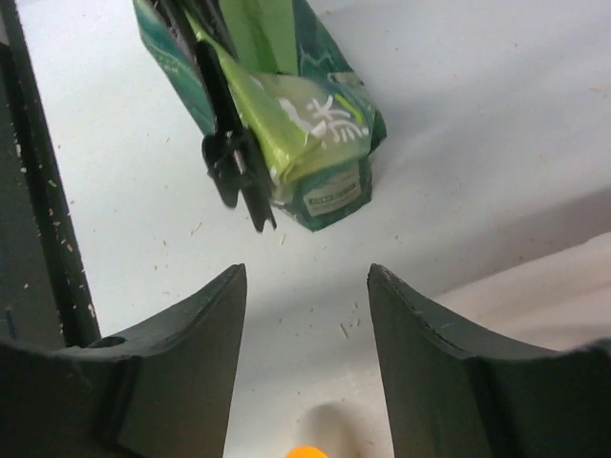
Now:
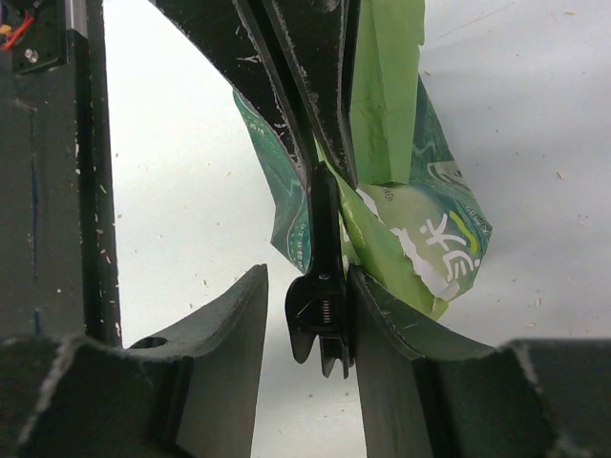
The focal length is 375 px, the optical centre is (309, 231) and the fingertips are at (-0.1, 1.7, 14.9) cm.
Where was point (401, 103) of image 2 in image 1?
[276, 9]
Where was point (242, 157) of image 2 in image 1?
[178, 122]
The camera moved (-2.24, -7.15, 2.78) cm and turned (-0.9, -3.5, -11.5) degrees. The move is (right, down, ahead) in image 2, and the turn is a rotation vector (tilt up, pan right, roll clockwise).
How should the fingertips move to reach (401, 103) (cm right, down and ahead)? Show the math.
In image 1: (276, 9)
Lens distortion: small
With the camera's turn undone = (276, 9) rotated by (0.9, 3.5, 11.5) degrees = (345, 1)
Disparity in y = 1 - 103 = -102 px
Pixels from centre = 1 - 231 = -230 px
Depth = (focal length * move down - pixels from centre * move ahead) / disparity = (375 * (-7.15) - (-230) * 2.78) / (-102) = (-2681.25 - (-639.4)) / (-102) = -2041.85 / (-102) = 20.0 cm
Right of the camera = (x - centre x) * depth / focal length = (401 - 309) * 20.0 / 375 = 4.9 cm
Down from the camera = (y - centre y) * depth / focal length = (103 - 231) * 20.0 / 375 = -6.8 cm
Offset = (right, down, depth) - fingertips = (4.9, -6.8, 20.0) - (-0.1, 1.7, 14.9) = (5.0, -8.5, 5.1) cm
Is that point where the fingertips would close? no
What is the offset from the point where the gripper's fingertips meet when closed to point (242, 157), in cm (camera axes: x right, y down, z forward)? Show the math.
In image 1: (178, 122)
Lens distortion: small
With the camera's turn undone = (178, 122) rotated by (0.9, 3.5, 11.5) degrees = (227, 96)
Disparity in y = 96 - 157 = -61 px
Pixels from centre = 96 - 231 = -135 px
Depth = (focal length * move down - pixels from centre * move ahead) / disparity = (375 * (-7.15) - (-135) * 2.78) / (-61) = (-2681.25 - (-375.3)) / (-61) = -2305.95 / (-61) = 37.8 cm
Right of the camera = (x - centre x) * depth / focal length = (242 - 309) * 37.8 / 375 = -6.8 cm
Down from the camera = (y - centre y) * depth / focal length = (157 - 231) * 37.8 / 375 = -7.5 cm
Offset = (right, down, depth) - fingertips = (-6.8, -7.5, 37.8) - (-0.1, 1.7, 14.9) = (-6.7, -9.2, 22.9) cm
Is that point where the fingertips would close? no
